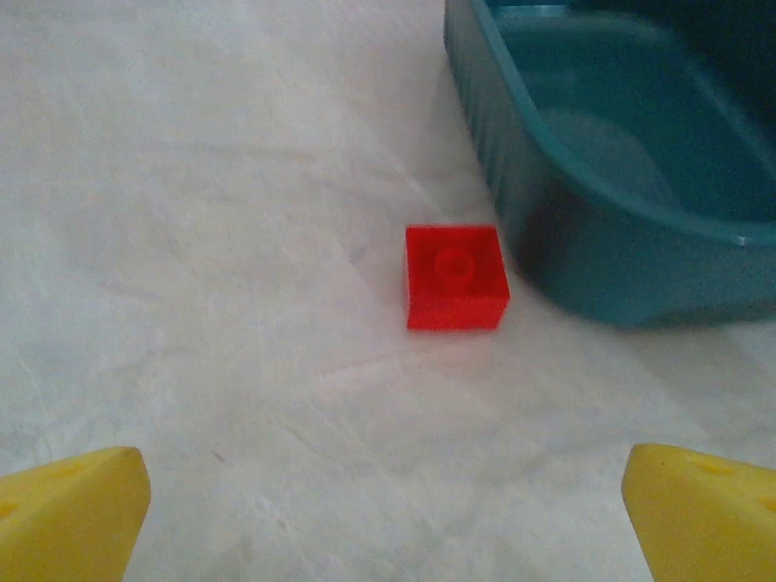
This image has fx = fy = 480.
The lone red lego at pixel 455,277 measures 3.3 centimeters across.
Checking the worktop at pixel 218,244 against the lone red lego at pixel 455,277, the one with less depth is the lone red lego.
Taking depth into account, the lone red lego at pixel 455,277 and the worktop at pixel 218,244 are 9.6 centimeters apart.
